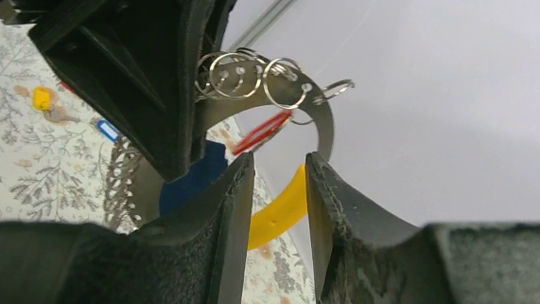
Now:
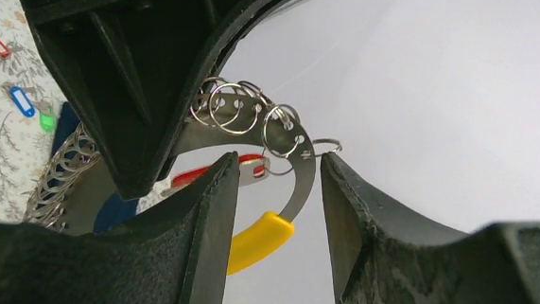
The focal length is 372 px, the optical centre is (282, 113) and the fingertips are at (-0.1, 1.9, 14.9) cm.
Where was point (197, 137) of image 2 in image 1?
[215, 111]
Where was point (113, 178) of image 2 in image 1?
[152, 165]
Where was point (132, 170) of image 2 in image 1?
[165, 154]
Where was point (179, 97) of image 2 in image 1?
[178, 78]
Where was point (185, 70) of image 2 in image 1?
[175, 52]
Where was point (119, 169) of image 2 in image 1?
[154, 155]
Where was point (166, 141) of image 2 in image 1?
[183, 121]
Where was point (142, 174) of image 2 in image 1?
[174, 156]
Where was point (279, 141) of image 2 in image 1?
[290, 93]
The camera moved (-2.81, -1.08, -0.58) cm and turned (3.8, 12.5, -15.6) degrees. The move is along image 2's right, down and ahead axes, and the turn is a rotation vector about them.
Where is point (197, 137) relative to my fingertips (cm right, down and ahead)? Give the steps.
Same point in image 1: (215, 111)
Lens distortion: small
With the camera's turn undone = (215, 111) rotated by (-3.8, -12.5, 15.6) degrees = (127, 105)
Parallax in x = 127 - 197 = -70 px
Pixels from centre = 127 - 282 = -155 px
Depth = (focal length * move right - pixels from centre * move ahead) / parallax = (372 * (-2.81) - (-155) * (-0.58)) / (-70) = (-1045.32 - 89.9) / (-70) = -1135.22 / (-70) = 16.2 cm
Right of the camera = (x - centre x) * depth / focal length = (197 - 282) * 16.2 / 372 = -3.7 cm
Down from the camera = (y - centre y) * depth / focal length = (137 - 113) * 16.2 / 372 = 1.0 cm
From the fingertips = (right, down, depth) - fingertips = (-3.7, 1.0, 16.2) - (-0.1, 1.9, 14.9) = (-3.6, -0.9, 1.3) cm
Would the fingertips close on that exact spot? maybe
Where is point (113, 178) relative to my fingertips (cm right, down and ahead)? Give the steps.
Same point in image 1: (152, 165)
Lens distortion: small
With the camera's turn undone = (152, 165) rotated by (-3.8, -12.5, 15.6) degrees = (36, 144)
Parallax in x = 36 - 113 = -77 px
Pixels from centre = 36 - 282 = -246 px
Depth = (focal length * move right - pixels from centre * move ahead) / parallax = (372 * (-2.81) - (-246) * (-0.58)) / (-77) = (-1045.32 - 142.68) / (-77) = -1188 / (-77) = 15.4 cm
Right of the camera = (x - centre x) * depth / focal length = (113 - 282) * 15.4 / 372 = -7.0 cm
Down from the camera = (y - centre y) * depth / focal length = (178 - 113) * 15.4 / 372 = 2.7 cm
From the fingertips = (right, down, depth) - fingertips = (-7.0, 2.7, 15.4) - (-0.1, 1.9, 14.9) = (-6.9, 0.8, 0.5) cm
Would the fingertips close on that exact spot? no
